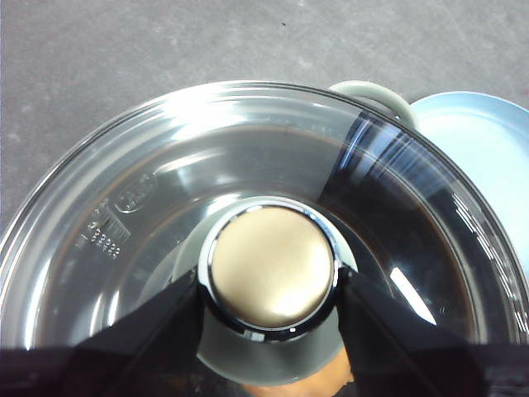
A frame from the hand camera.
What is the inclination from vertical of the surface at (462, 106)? about 55°
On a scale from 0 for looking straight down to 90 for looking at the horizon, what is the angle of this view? about 23°
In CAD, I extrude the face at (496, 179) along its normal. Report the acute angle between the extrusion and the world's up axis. about 0°
